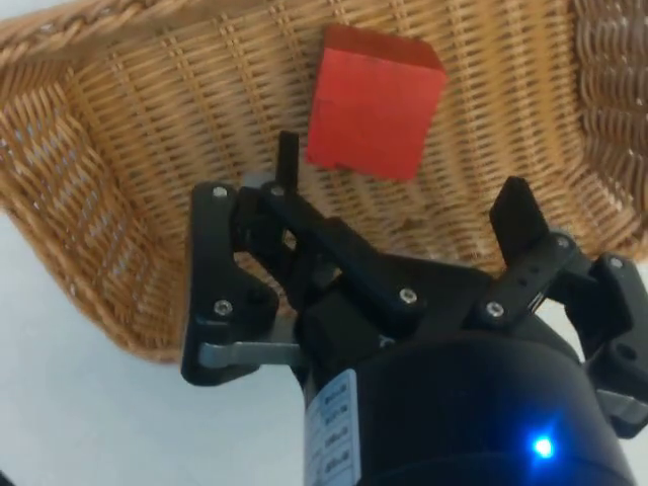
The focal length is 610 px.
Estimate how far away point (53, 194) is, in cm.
28.5
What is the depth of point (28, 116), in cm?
27.4
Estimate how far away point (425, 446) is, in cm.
10.2
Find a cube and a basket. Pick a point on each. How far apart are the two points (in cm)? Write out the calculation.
Cube: at (373, 101), depth ≈ 23.2 cm
Basket: at (82, 183), depth ≈ 30.1 cm
Offset in the image plane ≈ 13.8 cm
Depth offset = 30.1 - 23.2 = 6.9 cm
Straight-line distance = √(offset in the image plane² + depth offset²) = √(13.8² + 6.9²) = 15.4 cm
